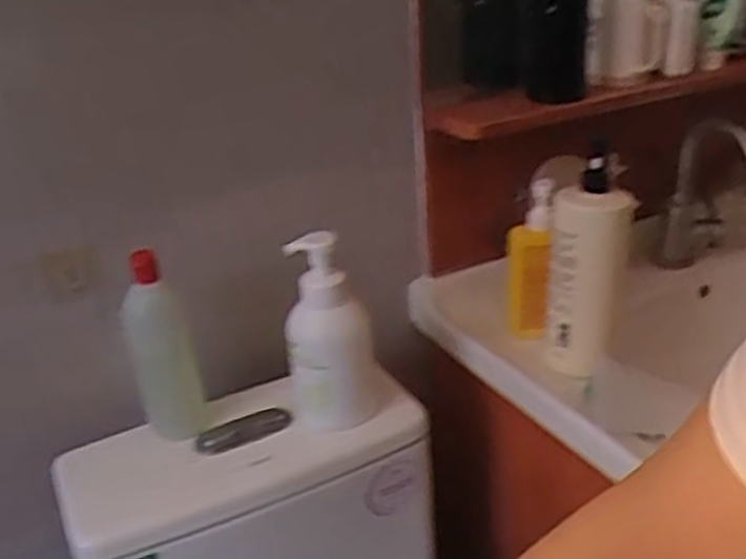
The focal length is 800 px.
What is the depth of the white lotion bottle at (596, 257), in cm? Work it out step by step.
Opposite edges: (606, 140), (562, 372)
Physical size ≈ 26.1 cm
Size in pixels = √((606 − 562)² + (372 − 140)²) = 236 px
Depth = focal length × physical size ÷ size in pixels = 800 × 26.1 ÷ 236 = 88.5 cm
